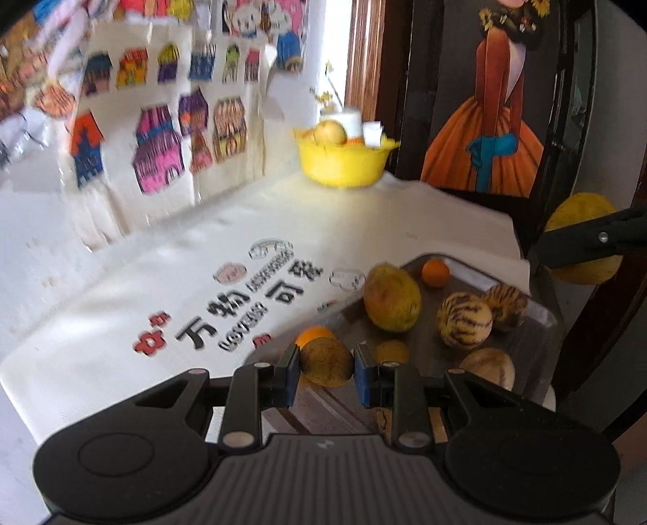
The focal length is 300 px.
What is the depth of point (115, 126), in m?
0.240
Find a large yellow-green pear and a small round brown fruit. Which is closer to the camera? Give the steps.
Large yellow-green pear: at (391, 297), depth ≈ 24.9 cm
Small round brown fruit: at (326, 362), depth ≈ 14.2 cm
Depths: 14.2 < 24.9
Closer: small round brown fruit
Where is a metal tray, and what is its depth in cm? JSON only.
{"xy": [542, 323], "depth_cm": 28.0}
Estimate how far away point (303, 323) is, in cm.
25.5
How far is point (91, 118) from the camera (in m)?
0.207
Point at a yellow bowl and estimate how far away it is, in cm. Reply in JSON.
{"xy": [344, 162], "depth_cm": 51.1}
